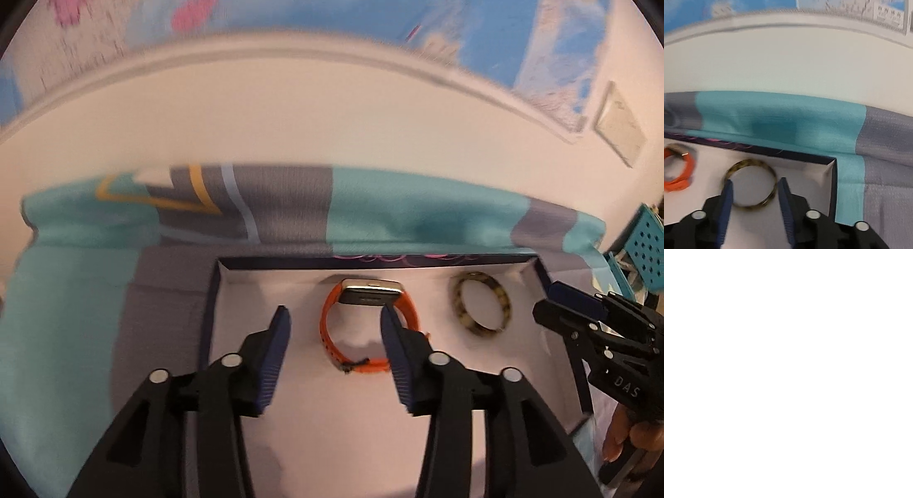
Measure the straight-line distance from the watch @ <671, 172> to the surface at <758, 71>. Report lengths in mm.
approximately 182 millimetres

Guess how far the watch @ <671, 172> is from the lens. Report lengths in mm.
approximately 174 millimetres

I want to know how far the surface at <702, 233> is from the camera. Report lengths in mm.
approximately 58 millimetres

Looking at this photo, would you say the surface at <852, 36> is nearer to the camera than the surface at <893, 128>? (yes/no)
yes

